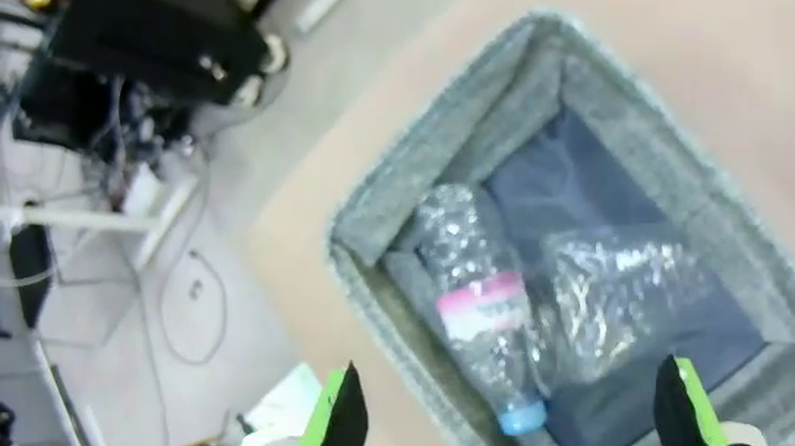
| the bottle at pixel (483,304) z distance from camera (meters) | 0.332 |
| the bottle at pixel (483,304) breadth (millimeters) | 56 |
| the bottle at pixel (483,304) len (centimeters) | 17.5 |
